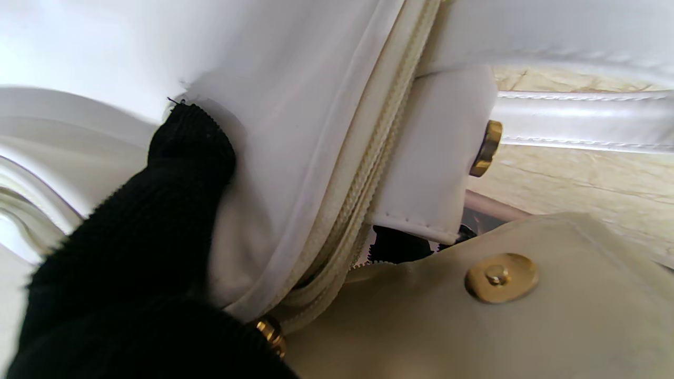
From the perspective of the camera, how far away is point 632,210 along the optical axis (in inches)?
11.95

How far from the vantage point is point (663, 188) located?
0.23 metres

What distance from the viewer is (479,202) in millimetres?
492

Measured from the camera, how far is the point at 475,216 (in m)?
0.49

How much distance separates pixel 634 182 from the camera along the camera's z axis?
0.24 m

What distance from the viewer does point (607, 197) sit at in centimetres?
29.5

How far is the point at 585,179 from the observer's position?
0.901 feet
